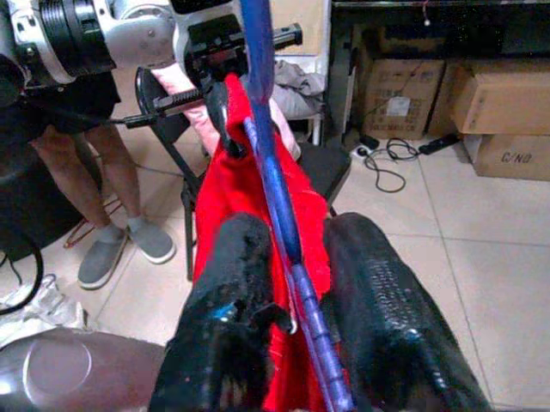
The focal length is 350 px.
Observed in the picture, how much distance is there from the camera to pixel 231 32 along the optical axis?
0.813 feet

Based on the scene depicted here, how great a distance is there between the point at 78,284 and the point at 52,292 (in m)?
0.115

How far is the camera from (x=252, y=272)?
71mm

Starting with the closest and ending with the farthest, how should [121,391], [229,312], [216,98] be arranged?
[229,312] → [216,98] → [121,391]

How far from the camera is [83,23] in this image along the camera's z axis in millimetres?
267

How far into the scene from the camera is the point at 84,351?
341 millimetres

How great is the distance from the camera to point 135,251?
4.076 ft

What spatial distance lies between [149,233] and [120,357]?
0.865 metres

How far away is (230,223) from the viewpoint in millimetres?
84

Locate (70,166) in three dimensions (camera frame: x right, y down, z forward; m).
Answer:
(-0.603, -0.102, 1.018)

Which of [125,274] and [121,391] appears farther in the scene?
[125,274]

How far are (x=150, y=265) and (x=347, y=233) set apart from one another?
3.954 ft

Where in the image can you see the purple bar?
[279, 215]

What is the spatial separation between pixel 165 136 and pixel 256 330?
80.8 centimetres

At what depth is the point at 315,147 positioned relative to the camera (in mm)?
1039

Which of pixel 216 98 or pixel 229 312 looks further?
pixel 216 98

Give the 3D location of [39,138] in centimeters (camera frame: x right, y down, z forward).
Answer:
(-62.9, -16.6, 92.3)

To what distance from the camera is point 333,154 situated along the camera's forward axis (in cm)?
100.8
